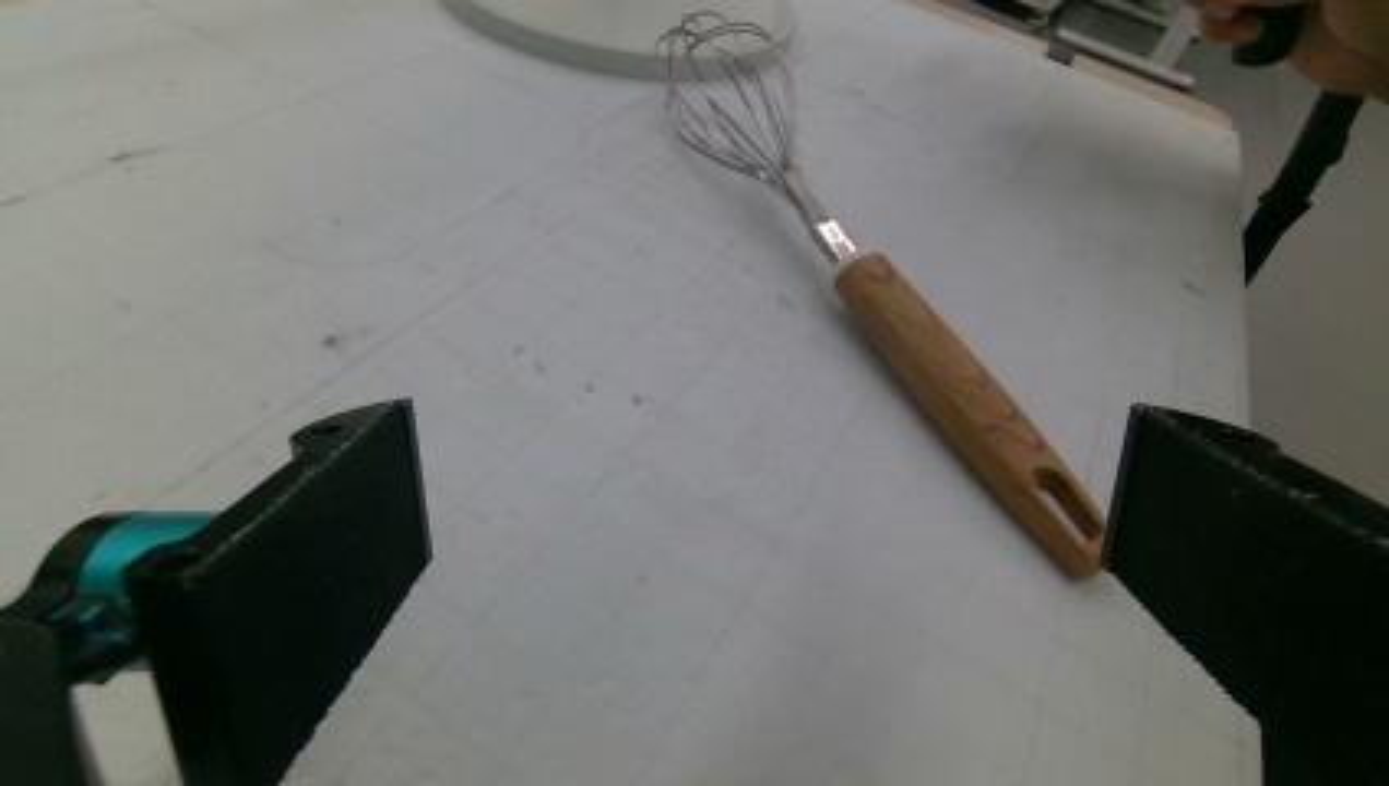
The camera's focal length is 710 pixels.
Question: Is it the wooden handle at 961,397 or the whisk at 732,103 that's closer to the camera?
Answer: It's the wooden handle.

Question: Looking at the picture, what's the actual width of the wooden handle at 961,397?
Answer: 2.1 cm wide.

